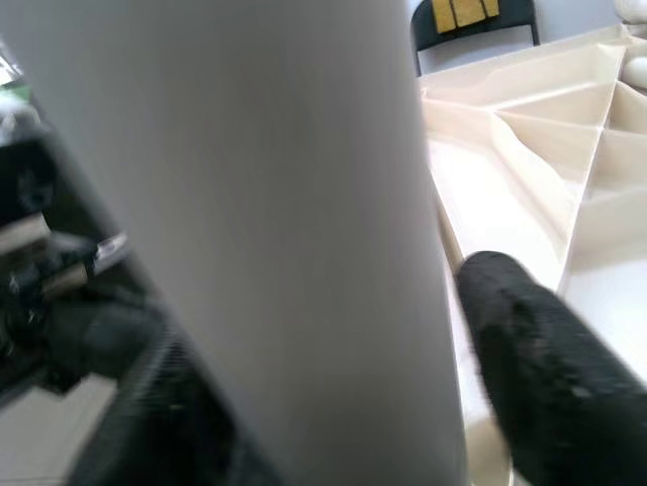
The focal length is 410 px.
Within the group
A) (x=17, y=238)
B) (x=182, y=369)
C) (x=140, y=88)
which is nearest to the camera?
(x=140, y=88)

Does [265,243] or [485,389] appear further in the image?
[485,389]

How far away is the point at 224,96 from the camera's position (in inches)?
1.67

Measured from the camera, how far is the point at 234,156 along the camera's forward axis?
4.5cm

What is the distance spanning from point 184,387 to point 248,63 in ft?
0.157

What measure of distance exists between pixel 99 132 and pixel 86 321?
13.2 cm

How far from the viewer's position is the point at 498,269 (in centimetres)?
8.4

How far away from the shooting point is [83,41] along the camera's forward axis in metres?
0.042

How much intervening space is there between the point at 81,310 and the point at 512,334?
15.4 centimetres

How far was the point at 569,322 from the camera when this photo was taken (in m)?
0.064

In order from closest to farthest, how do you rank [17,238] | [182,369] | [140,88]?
[140,88], [182,369], [17,238]

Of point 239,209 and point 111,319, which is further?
point 111,319

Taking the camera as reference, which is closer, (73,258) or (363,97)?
(363,97)

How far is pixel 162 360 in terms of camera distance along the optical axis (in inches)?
2.53

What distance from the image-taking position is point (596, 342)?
0.062 m

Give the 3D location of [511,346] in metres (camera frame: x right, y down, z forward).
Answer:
(0.030, 0.017, 0.068)

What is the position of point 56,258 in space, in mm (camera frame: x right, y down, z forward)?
(-105, 6, 157)

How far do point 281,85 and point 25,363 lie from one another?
0.542ft

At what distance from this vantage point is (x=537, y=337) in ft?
0.208

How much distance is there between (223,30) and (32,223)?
157mm

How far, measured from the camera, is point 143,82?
0.043m

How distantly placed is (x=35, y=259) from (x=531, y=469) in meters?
0.170

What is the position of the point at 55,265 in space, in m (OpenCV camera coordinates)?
(-0.104, 0.009, 0.156)
